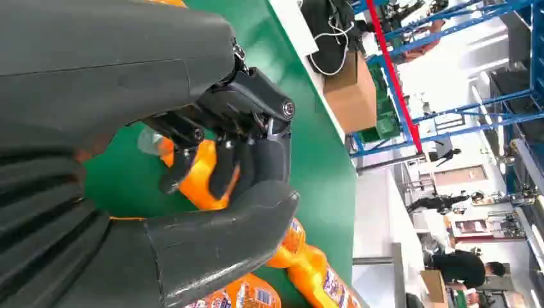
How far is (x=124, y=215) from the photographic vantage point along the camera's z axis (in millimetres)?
288

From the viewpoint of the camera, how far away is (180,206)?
0.35 m

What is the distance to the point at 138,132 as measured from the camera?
32.3 centimetres
